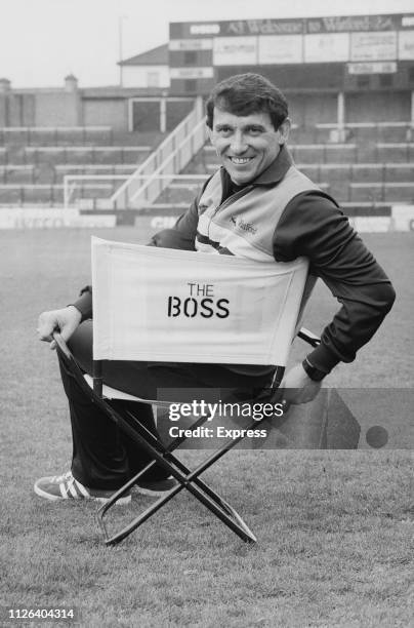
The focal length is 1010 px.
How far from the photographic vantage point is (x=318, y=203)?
2.86 m

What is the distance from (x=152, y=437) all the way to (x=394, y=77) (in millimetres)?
39463

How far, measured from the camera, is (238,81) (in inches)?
114

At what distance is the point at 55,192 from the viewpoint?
3897 cm

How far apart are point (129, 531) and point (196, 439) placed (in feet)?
1.42

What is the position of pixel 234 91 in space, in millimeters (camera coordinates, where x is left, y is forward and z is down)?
(-78, 2906, -639)

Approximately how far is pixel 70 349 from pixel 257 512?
87 centimetres

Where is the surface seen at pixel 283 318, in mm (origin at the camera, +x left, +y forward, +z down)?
(-217, 2867, 13)

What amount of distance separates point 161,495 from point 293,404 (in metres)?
0.83

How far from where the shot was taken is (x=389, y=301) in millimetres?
2846

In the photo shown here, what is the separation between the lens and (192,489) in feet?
9.90

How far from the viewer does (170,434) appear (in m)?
3.14

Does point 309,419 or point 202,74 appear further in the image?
point 202,74

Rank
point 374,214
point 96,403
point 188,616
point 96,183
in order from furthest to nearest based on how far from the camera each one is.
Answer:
point 96,183 > point 374,214 > point 96,403 > point 188,616

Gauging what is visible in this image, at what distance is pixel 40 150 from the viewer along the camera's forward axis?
139 ft

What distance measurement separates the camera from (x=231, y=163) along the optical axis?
9.87ft

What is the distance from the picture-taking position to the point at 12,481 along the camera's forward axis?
3898mm

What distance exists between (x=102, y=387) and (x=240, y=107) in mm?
910

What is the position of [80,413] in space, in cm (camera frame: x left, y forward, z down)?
(41, 330, 32)

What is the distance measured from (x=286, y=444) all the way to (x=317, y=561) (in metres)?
0.45

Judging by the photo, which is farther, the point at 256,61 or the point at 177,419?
the point at 256,61

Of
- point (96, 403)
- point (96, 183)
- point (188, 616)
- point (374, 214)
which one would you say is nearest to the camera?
point (188, 616)
